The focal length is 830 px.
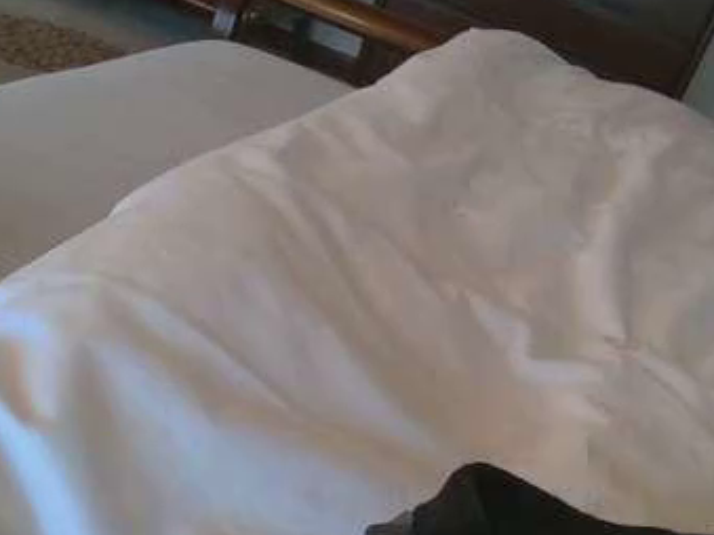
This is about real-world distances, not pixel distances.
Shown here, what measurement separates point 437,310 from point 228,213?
125 millimetres

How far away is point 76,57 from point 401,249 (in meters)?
2.440

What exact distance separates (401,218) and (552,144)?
427 mm

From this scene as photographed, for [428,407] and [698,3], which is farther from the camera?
[698,3]

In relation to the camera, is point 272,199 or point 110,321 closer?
point 110,321

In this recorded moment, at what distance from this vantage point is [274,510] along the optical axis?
282 mm

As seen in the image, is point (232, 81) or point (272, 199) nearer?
point (272, 199)

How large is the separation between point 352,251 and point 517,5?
268.1 centimetres

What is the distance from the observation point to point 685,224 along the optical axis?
0.797m

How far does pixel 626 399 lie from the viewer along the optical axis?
0.427 meters

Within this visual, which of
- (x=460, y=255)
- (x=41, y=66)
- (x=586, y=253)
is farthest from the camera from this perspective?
(x=41, y=66)

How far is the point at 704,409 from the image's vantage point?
0.445m

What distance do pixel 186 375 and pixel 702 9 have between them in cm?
289.4

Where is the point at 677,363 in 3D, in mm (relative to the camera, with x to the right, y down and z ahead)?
(195, 59, 500)

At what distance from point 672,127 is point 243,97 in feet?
2.124

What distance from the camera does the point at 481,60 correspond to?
1222 millimetres

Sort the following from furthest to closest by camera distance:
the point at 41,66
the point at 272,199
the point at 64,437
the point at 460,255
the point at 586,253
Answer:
the point at 41,66, the point at 586,253, the point at 460,255, the point at 272,199, the point at 64,437

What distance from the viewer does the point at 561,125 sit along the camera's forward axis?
1.099 m

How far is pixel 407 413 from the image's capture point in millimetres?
356

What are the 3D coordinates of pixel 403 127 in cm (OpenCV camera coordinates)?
(3.9, -11.6, 70.8)

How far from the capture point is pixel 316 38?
3302 mm

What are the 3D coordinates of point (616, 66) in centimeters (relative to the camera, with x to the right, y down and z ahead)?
(89.0, -68.6, 290.9)

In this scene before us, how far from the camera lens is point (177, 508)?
10.53 inches
